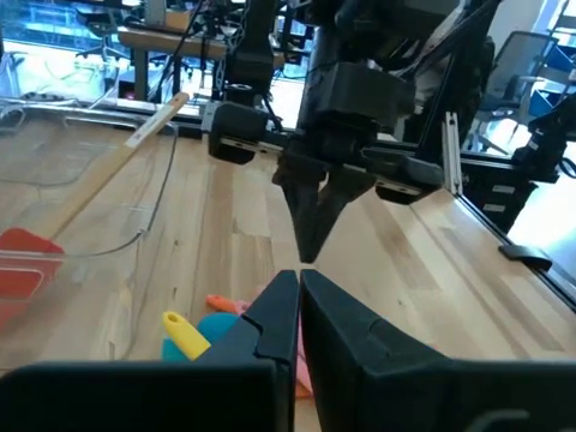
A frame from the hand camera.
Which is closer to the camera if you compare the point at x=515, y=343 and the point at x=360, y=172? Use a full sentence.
Looking at the point at x=515, y=343 and the point at x=360, y=172, what sits nearer the lens is the point at x=360, y=172.
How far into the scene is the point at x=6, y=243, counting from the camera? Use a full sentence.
The distance from the camera to the point at x=6, y=243 is 29.7 centimetres.
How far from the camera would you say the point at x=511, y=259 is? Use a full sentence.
Measured from the camera, the point at x=511, y=259 is 50.0 centimetres away.
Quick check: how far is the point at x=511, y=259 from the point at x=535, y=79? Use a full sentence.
The point at x=535, y=79 lies at a distance from the point at x=511, y=259 of about 387.4 centimetres.
